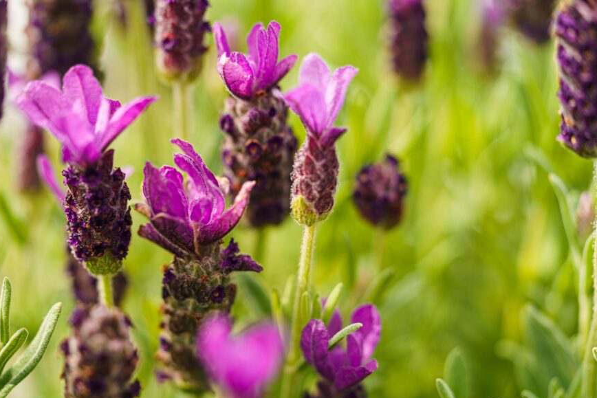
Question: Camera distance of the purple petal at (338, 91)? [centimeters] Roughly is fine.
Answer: 21 centimeters

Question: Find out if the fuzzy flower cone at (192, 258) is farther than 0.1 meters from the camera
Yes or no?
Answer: yes

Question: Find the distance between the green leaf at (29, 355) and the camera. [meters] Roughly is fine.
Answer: 0.21 meters

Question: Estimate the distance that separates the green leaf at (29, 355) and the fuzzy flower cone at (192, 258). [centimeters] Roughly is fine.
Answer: 3 centimeters

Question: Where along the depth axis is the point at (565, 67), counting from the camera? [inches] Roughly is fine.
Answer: 8 inches

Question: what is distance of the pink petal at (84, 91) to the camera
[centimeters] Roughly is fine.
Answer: 20 centimeters

